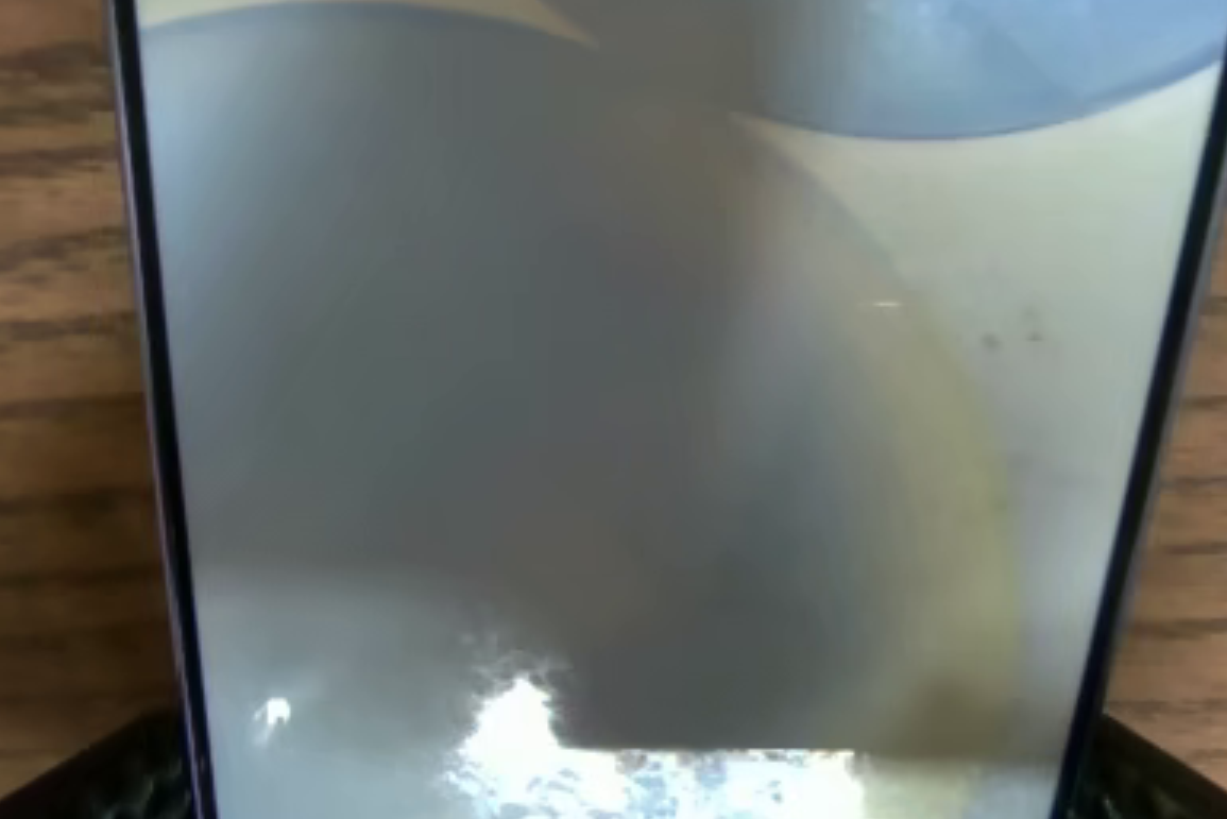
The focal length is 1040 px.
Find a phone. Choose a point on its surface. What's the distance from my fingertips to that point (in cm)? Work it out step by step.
Where the fingertips would meet: at (591, 773), depth ~ 9.5 cm
Phone: at (680, 144), depth ~ 6.8 cm
Forward = object depth - fingertip depth = 6.8 - 9.5 = -2.7 cm
Right of the fingertips ~ 0.6 cm
Down from the fingertips ~ -5.1 cm
Straight-line distance = sqrt(forward**2 + right**2 + down**2) = sqrt((-2.7)**2 + 0.6**2 + (-5.1)**2) = 5.8 cm
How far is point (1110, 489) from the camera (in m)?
0.076
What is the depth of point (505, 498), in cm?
7.7
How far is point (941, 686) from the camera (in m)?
0.081
